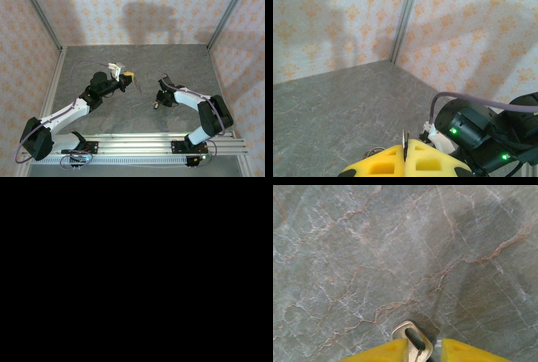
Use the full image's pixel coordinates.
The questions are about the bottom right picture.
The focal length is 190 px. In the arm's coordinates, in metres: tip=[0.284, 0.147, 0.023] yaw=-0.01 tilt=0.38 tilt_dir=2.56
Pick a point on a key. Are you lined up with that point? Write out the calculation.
Key: pixel (412, 344)
Spot straight below the gripper: (429, 339)
Offset right in the image ≈ -0.009 m
Offset up in the image ≈ -0.003 m
Image right, in the arm's axes = (cos(yaw), sin(yaw)) = (cos(-0.01), sin(-0.01)) = (1.000, -0.010)
Image up, in the arm's axes = (-sin(yaw), cos(yaw)) = (0.010, 1.000)
Move = offset right × image right + offset up × image up = -0.009 × (1.000, -0.010) + (-0.003) × (0.010, 1.000) = (-0.009, -0.003) m
Target = tip + move = (0.284, 0.147) + (-0.009, -0.003) = (0.275, 0.144) m
Length of the move = √((-0.009)² + (-0.003)²) = 0.009 m
Lined up (within 0.02 m)? 0.009 < 0.02, so yes
